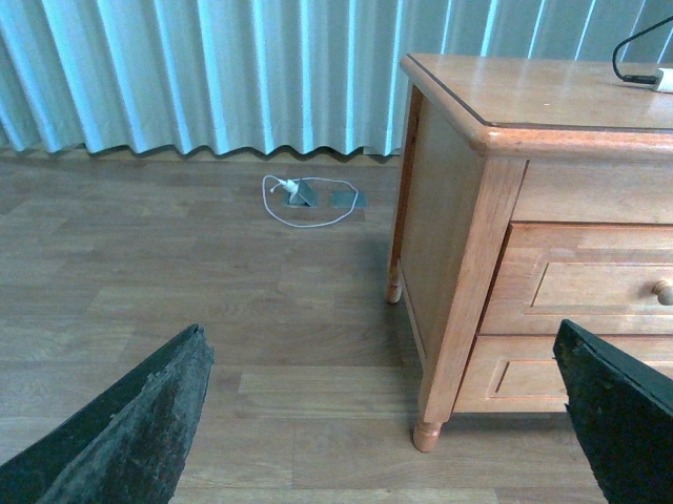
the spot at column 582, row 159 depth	35.1 cm
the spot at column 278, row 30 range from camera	136.5 cm
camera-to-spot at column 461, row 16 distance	133.7 cm
